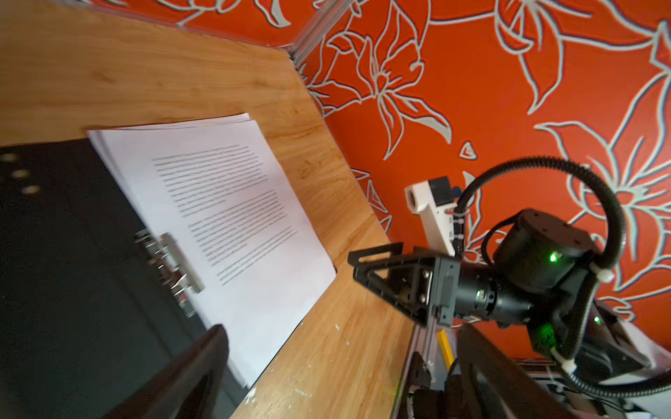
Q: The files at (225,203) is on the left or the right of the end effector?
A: Left
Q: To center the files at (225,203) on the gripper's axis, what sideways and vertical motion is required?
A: 15.6 centimetres left, 6.0 centimetres down
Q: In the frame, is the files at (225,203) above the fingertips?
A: Yes
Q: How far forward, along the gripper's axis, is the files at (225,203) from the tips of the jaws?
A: 23.0 centimetres
